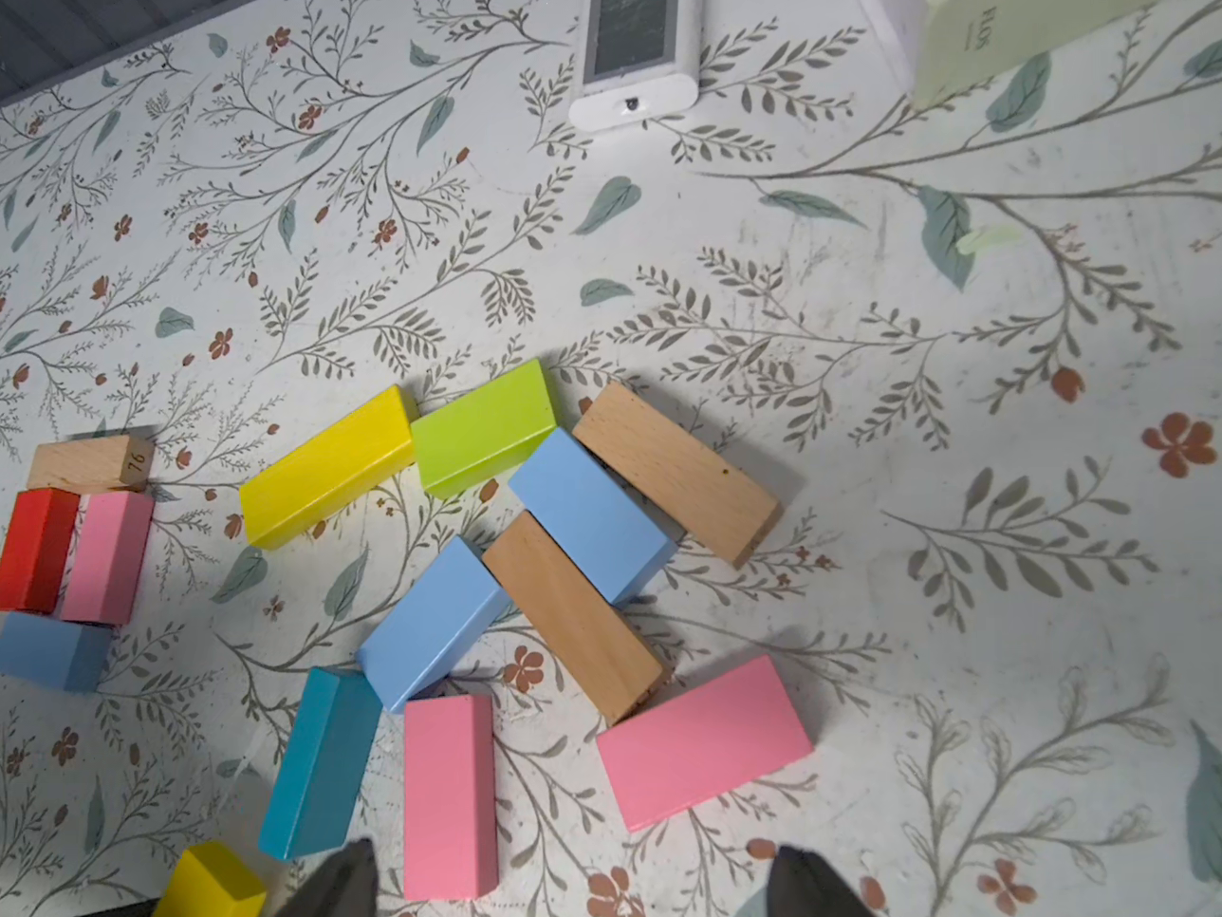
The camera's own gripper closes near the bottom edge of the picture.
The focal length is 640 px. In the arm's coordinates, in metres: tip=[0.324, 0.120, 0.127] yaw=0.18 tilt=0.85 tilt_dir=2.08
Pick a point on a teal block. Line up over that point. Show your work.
Teal block: pixel (324, 762)
Spot straight below the gripper: (712, 816)
Error right in the picture ~ -0.134 m
Error up in the picture ~ 0.014 m
Picture right, in the arm's axes = (cos(yaw), sin(yaw)) = (cos(0.18), sin(0.18)) = (0.984, 0.179)
Picture up, in the arm's axes = (-sin(yaw), cos(yaw)) = (-0.179, 0.984)
Move = error right * picture right + error up * picture up = -0.134 * (0.984, 0.179) + 0.014 * (-0.179, 0.984) = (-0.134, -0.010) m
Goal = tip + move = (0.324, 0.120) + (-0.134, -0.010) = (0.190, 0.110) m
Length of the move = sqrt((-0.134)**2 + (-0.010)**2) = 0.134 m
Lined up before the move (within 0.02 m)? 0.134 >= 0.02, so no
